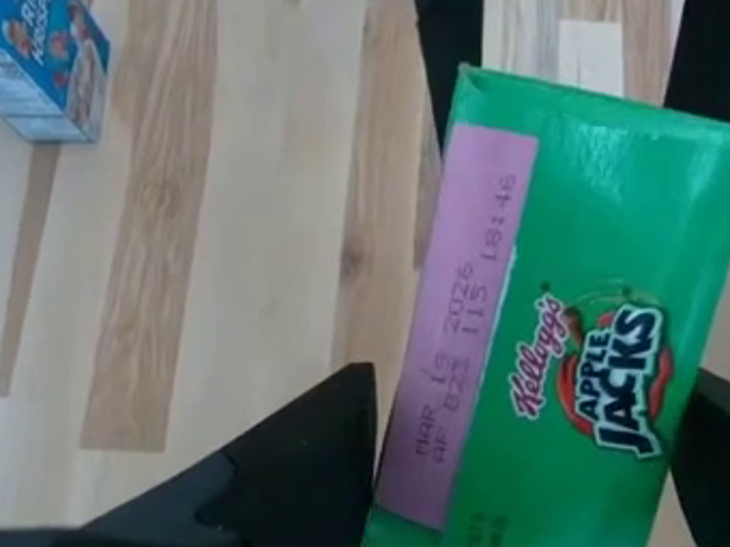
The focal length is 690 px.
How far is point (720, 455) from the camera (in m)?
0.086
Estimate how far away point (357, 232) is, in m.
0.426
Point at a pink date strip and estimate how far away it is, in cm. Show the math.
Location: (490, 155)
Edge pixels: (405, 517), (497, 129)
Apparent size = sqrt((497 - 405)^2 + (517 - 129)^2) = 399 px
Physical size ≈ 5.4 cm
Distance from the camera = focal length * physical size / apparent size = 690 * 5.4 / 399 = 9.3 cm
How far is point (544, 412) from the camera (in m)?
0.091
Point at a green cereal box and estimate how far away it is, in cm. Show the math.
Location: (595, 183)
Edge pixels: (416, 309), (694, 375)
Apparent size = sqrt((694 - 416)^2 + (375 - 309)^2) = 286 px
Physical size ≈ 3.8 cm
Distance from the camera = focal length * physical size / apparent size = 690 * 3.8 / 286 = 9.2 cm
